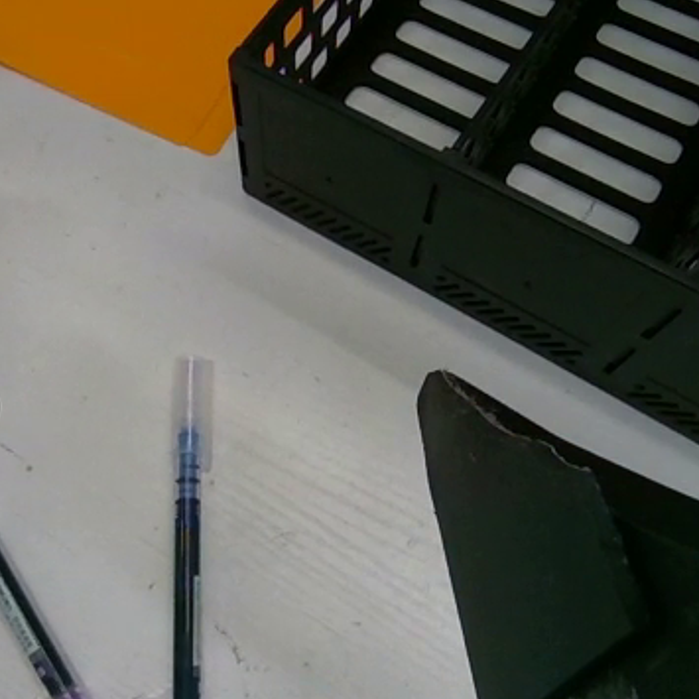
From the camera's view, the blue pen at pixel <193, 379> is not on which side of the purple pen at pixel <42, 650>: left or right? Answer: left
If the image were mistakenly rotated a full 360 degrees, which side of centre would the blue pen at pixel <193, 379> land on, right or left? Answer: left
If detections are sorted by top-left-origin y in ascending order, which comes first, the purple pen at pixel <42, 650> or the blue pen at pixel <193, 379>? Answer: the blue pen
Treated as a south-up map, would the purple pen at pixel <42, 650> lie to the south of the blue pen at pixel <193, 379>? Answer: no
